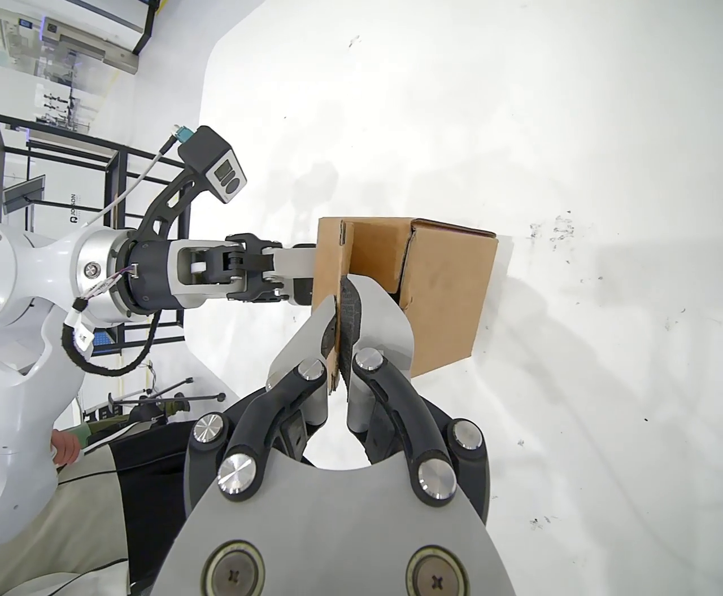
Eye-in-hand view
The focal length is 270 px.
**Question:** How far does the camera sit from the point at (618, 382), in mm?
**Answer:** about 138 mm

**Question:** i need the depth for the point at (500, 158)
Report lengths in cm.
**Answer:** about 17.7 cm

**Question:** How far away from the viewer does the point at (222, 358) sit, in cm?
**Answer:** about 44.6 cm

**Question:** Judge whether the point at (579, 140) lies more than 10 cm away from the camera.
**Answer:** yes

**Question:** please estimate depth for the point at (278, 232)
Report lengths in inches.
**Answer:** about 13.6 in

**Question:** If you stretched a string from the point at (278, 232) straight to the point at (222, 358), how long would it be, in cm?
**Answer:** about 23.9 cm

